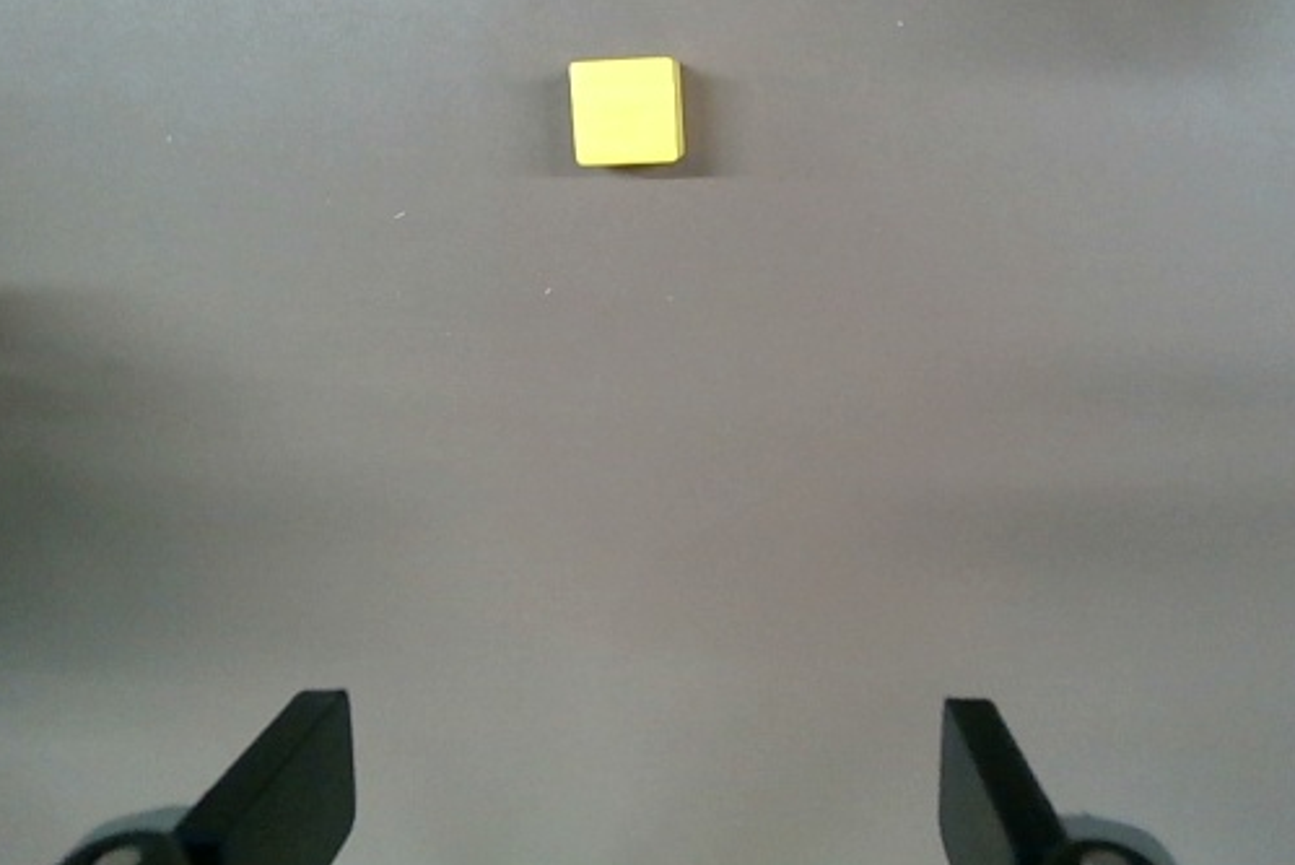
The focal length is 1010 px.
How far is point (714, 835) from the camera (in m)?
0.63
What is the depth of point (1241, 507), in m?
0.56
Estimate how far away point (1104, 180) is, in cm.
52.6
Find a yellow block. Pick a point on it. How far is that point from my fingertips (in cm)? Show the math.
Where the fingertips would meet: at (656, 723), depth: about 16.4 cm
Yellow block: at (626, 100), depth: about 47.9 cm
Forward = object depth - fingertip depth = 47.9 - 16.4 = 31.5 cm
Right of the fingertips: about -3.5 cm
Down from the fingertips: about -18.2 cm
Distance = sqrt(forward^2 + right^2 + down^2) = sqrt(31.5^2 + (-3.5)^2 + (-18.2)^2) = 36.5 cm
